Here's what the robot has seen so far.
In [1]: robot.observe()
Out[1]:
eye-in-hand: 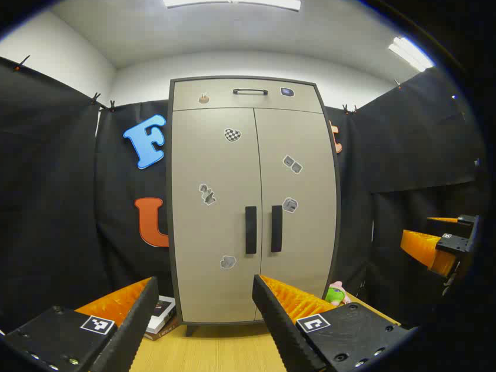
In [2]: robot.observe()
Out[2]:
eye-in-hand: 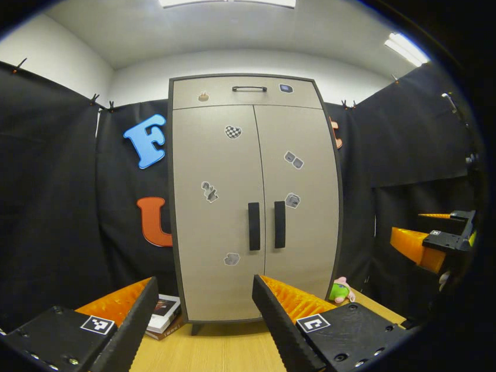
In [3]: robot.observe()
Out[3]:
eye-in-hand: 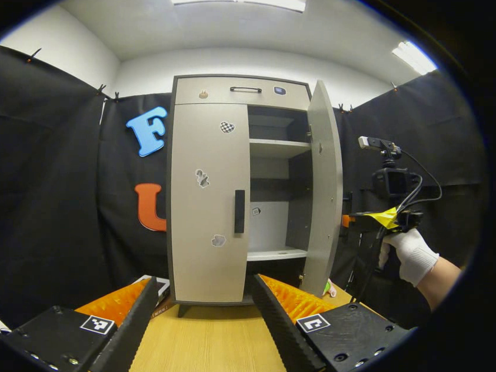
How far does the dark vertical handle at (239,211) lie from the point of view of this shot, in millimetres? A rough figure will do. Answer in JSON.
{"estimate_mm": 567}
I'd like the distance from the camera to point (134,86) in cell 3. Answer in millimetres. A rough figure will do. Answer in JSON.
{"estimate_mm": 1134}
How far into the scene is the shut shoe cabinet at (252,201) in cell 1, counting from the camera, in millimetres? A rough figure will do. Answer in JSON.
{"estimate_mm": 521}
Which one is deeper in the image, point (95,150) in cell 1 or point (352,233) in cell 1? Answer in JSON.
{"estimate": "point (352,233) in cell 1"}
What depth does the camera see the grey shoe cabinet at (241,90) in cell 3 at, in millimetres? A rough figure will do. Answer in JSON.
{"estimate_mm": 607}
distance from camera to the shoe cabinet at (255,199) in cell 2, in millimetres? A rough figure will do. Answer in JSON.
{"estimate_mm": 522}
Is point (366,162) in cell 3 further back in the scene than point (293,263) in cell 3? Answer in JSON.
{"estimate": true}
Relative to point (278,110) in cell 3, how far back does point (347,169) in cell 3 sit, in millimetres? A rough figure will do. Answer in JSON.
{"estimate_mm": 493}
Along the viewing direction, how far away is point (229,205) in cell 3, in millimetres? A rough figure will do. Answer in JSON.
{"estimate_mm": 574}
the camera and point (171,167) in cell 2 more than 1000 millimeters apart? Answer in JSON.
{"estimate": false}
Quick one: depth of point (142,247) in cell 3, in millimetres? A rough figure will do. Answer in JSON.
{"estimate_mm": 939}
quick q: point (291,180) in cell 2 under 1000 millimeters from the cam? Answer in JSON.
{"estimate": true}
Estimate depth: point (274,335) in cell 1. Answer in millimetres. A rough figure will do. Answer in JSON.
{"estimate_mm": 81}
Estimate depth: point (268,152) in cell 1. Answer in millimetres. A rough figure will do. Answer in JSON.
{"estimate_mm": 546}
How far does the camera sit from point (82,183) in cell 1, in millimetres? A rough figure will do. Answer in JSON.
{"estimate_mm": 686}
